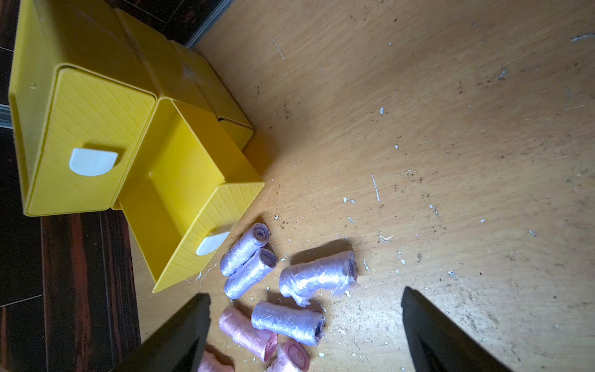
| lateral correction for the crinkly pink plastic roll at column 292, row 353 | 1.4 centimetres to the left. |
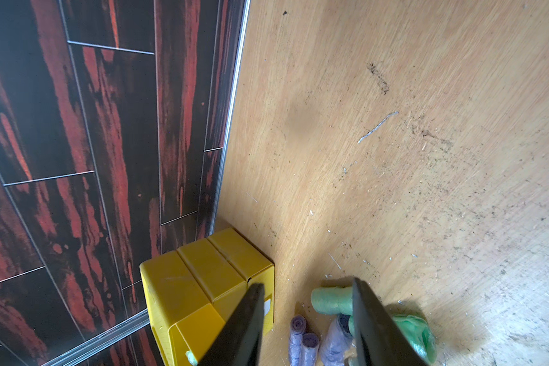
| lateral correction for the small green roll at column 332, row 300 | 4.6 centimetres to the right. |
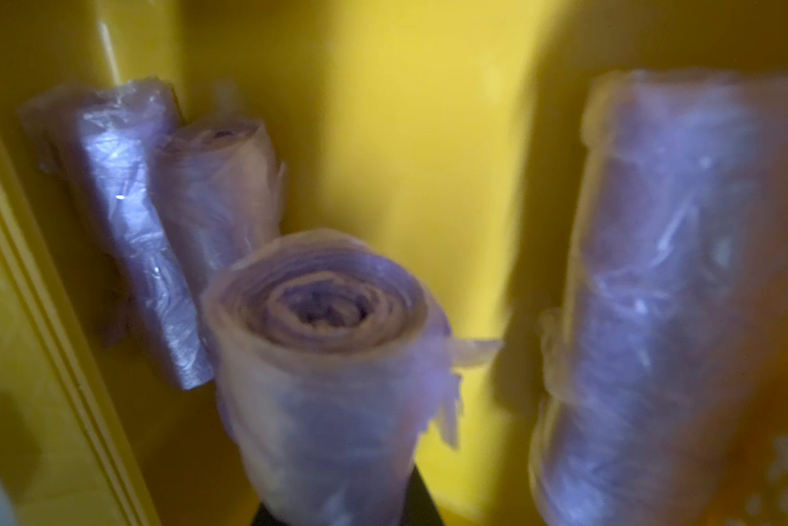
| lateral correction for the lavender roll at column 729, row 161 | 6.0 centimetres to the right. |
